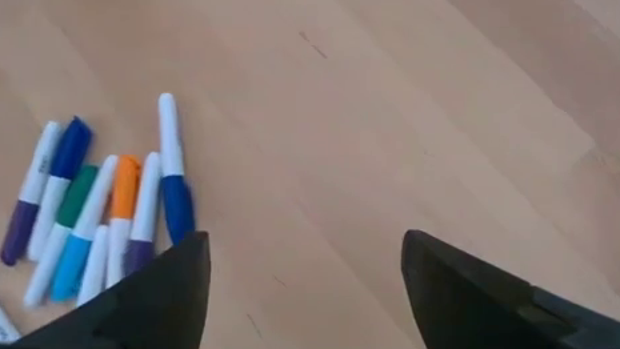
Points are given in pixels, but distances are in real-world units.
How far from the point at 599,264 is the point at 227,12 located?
0.799 feet

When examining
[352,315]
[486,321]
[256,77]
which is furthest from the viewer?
[256,77]

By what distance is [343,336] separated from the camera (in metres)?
0.224

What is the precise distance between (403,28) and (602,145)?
12.0cm

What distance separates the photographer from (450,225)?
9.09 inches

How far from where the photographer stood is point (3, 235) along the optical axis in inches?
9.66

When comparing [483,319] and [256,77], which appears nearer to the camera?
[483,319]

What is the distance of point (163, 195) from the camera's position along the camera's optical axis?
237 millimetres

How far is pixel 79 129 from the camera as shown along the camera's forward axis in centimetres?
24.7

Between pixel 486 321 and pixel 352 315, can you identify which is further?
pixel 352 315

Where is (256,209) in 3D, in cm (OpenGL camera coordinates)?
(-3.0, -2.0, -23.9)

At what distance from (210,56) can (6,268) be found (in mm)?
176

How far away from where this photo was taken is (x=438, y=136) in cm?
24.0

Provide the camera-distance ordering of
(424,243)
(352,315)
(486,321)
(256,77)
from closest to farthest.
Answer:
(486,321) < (424,243) < (352,315) < (256,77)

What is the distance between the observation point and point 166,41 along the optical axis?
0.261 meters

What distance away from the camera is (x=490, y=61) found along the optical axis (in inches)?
9.65

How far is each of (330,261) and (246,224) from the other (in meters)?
0.050

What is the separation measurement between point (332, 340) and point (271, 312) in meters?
0.035

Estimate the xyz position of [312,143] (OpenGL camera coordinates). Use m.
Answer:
(0.001, 0.017, -0.243)

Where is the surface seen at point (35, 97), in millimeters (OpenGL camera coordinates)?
(-175, 49, -260)

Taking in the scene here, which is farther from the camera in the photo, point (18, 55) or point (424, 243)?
point (18, 55)

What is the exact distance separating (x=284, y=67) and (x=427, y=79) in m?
0.081

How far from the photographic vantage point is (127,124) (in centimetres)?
25.3
